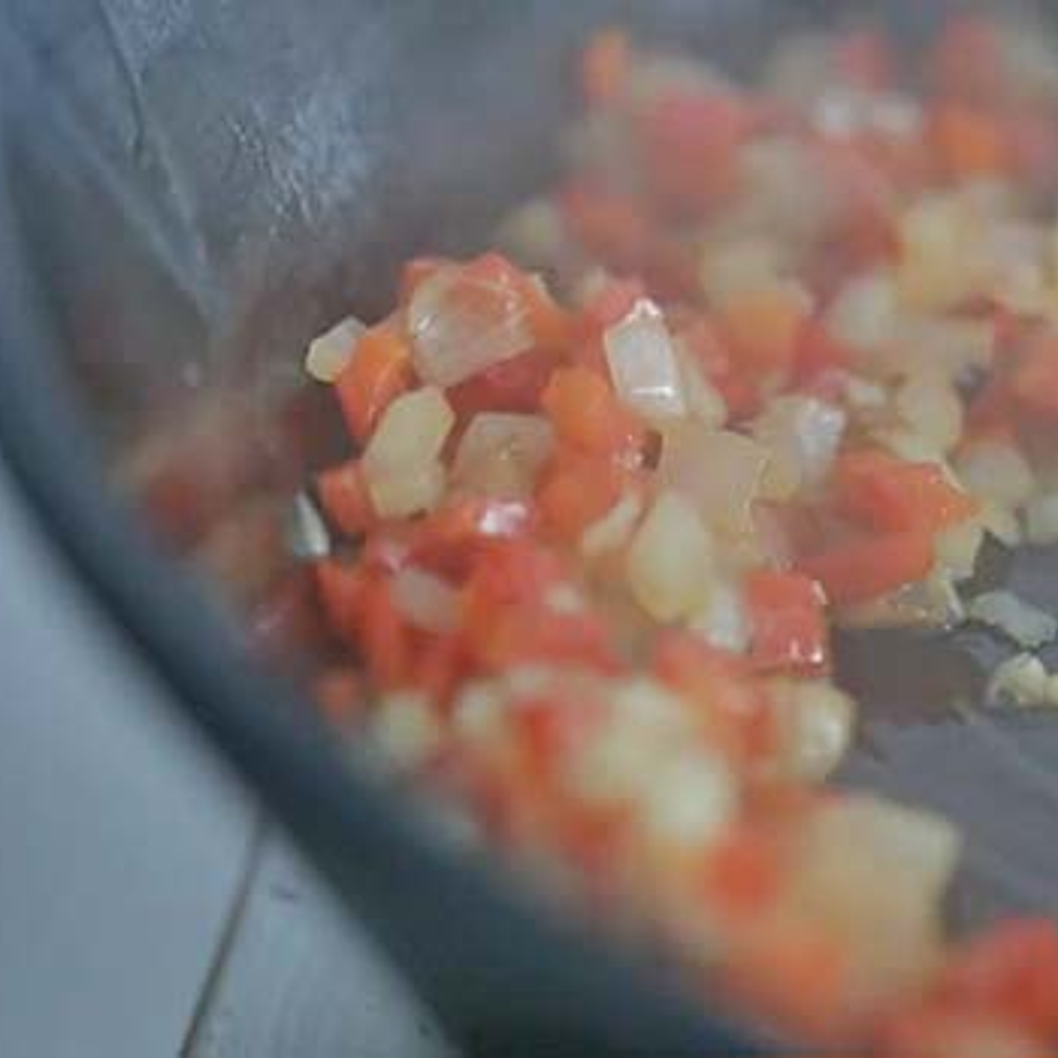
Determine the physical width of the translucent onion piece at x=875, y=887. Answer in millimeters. 10 millimeters
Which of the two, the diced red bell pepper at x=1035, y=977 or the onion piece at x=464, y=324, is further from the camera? The onion piece
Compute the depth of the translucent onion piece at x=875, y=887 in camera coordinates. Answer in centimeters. 24 centimeters
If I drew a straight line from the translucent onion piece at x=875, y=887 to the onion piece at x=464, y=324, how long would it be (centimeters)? 6 centimeters
